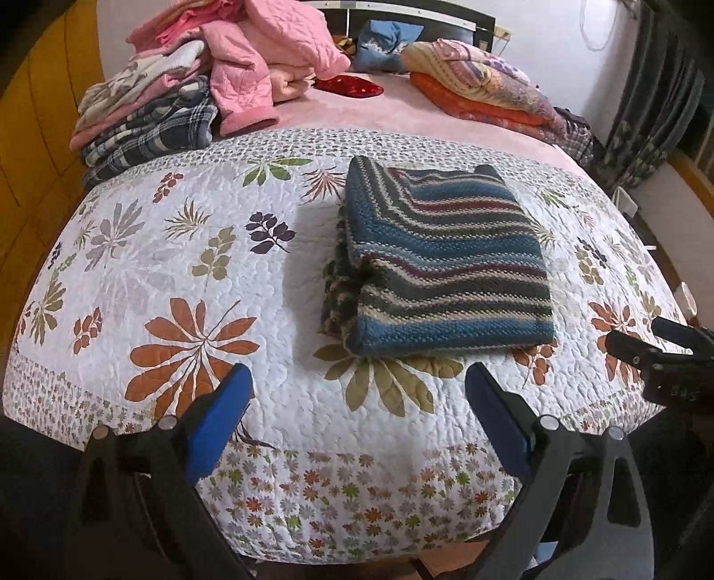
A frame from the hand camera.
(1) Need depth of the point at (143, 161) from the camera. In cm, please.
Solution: ~48.6 centimetres
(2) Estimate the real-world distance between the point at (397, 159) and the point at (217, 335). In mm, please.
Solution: ~446 millimetres
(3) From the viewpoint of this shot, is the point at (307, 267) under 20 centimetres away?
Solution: Nope
